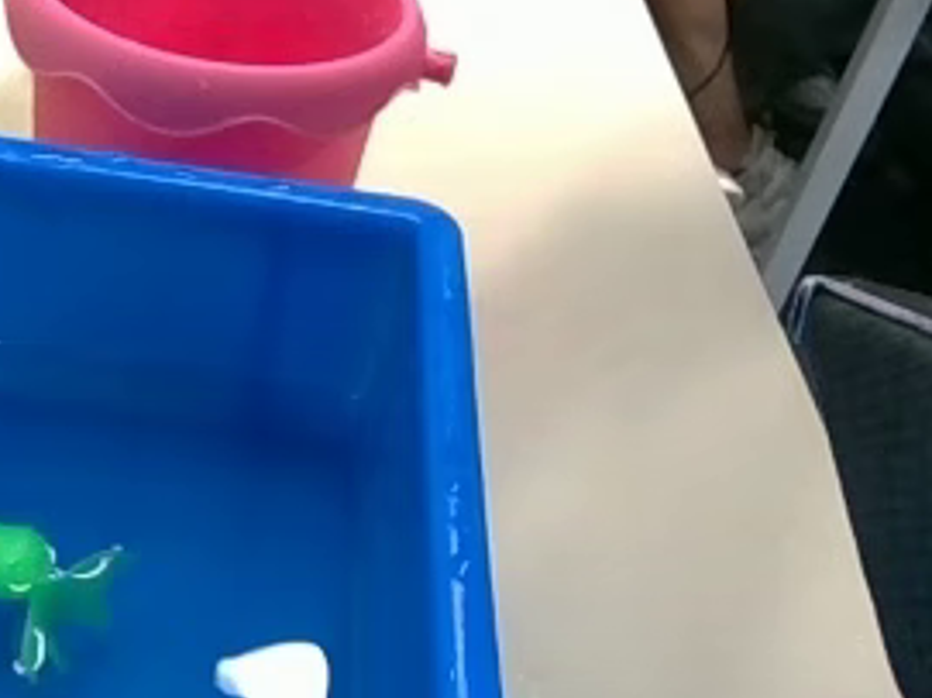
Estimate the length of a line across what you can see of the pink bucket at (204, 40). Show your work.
Physical size ≈ 11.4 cm
Edge pixels: (8, 12), (450, 75)
Size in the image = √((450 − 8)² + (75 − 12)²) = 446 px
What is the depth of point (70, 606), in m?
0.277
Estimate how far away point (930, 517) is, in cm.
8.1
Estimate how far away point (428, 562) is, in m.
0.231
